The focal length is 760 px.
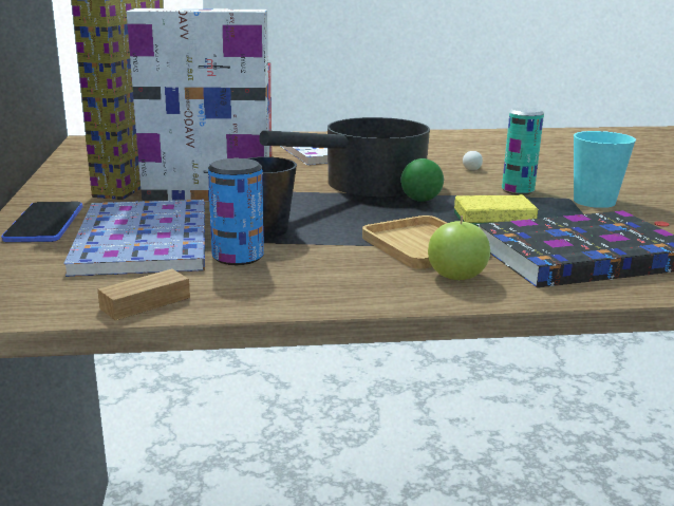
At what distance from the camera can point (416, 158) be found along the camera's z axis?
1.22 meters

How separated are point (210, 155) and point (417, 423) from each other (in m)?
1.34

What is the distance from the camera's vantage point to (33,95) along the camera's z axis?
53.17 inches

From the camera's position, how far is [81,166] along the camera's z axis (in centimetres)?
137.2

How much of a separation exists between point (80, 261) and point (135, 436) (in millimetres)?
1369

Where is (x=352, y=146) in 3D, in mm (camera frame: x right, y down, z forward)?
(24, -169, 1203)

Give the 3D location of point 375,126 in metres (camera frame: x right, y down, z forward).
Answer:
(0.068, -0.224, 1.346)

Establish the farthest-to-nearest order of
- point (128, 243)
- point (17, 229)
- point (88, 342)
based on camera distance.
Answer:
point (17, 229) → point (128, 243) → point (88, 342)

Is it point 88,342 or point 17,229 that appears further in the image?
point 17,229

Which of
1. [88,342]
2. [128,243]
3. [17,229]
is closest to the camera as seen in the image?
[88,342]

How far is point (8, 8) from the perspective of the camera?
1.22m

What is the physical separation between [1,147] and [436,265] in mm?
710

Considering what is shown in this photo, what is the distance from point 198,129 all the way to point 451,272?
477 millimetres

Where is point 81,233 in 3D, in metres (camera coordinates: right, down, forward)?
(-0.336, -0.025, 0.988)

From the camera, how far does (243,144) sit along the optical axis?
1.15 meters

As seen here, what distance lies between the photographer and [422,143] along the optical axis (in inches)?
48.18

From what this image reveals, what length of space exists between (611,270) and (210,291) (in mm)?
475

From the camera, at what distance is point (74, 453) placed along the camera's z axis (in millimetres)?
1573

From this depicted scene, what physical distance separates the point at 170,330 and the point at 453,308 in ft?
1.00

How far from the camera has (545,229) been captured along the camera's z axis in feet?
3.29

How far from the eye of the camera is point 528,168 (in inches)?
48.24

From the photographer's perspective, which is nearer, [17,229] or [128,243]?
[128,243]
